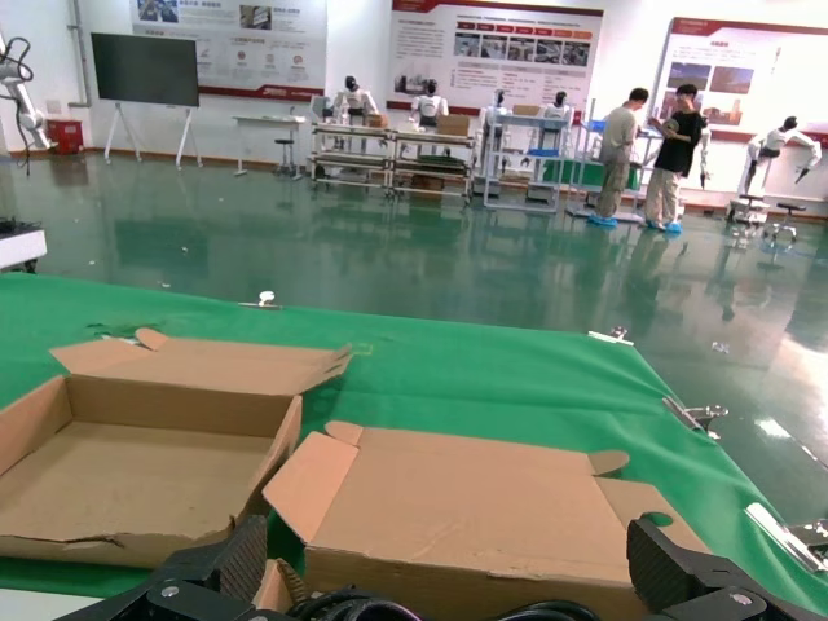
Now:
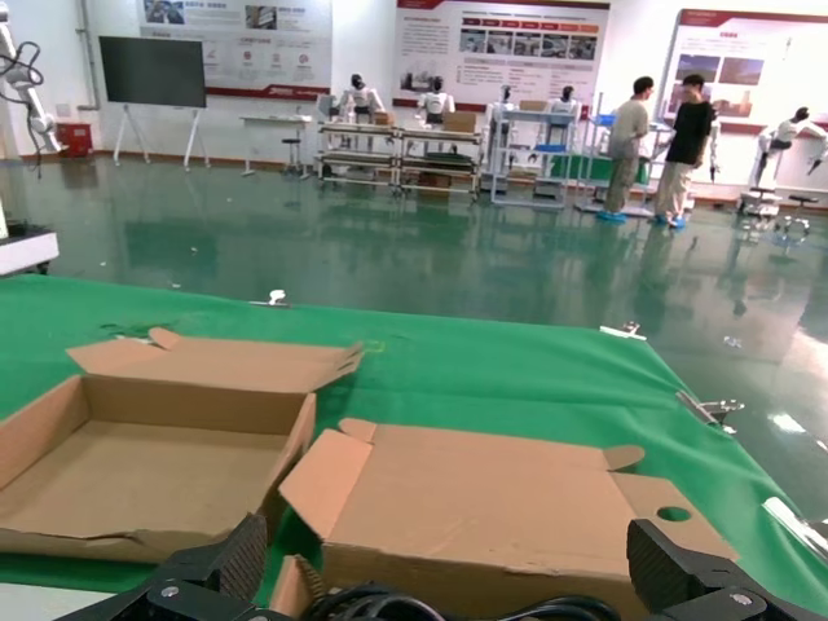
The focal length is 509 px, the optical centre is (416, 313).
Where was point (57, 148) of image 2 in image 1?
[46, 145]
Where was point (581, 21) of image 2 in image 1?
[575, 27]
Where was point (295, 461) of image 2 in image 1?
[280, 464]
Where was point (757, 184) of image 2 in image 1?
[746, 191]
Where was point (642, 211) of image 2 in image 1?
[633, 216]
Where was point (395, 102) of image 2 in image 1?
[389, 105]
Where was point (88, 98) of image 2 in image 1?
[79, 95]
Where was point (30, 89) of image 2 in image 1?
[19, 85]
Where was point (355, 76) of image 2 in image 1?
[349, 78]
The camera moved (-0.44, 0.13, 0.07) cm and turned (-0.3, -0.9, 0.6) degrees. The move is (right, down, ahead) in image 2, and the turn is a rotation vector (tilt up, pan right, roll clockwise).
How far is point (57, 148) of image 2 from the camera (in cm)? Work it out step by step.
Same point in image 1: (46, 145)
Lens distortion: small
Corrected for the turn = (46, 145) rotated by (0.3, 0.9, -0.6) degrees = (56, 148)
Shift in x = 56 − 57 = -1 px, too small to triangulate
Depth by eye ≈ 285.4 cm
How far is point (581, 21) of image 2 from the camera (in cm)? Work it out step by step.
Same point in image 1: (575, 27)
Lens distortion: small
Corrected for the turn = (575, 27) rotated by (0.3, 0.9, -0.6) degrees = (581, 20)
Shift in y = 20 − 21 = -1 px, too small to triangulate
Depth by eye ≈ 610.1 cm
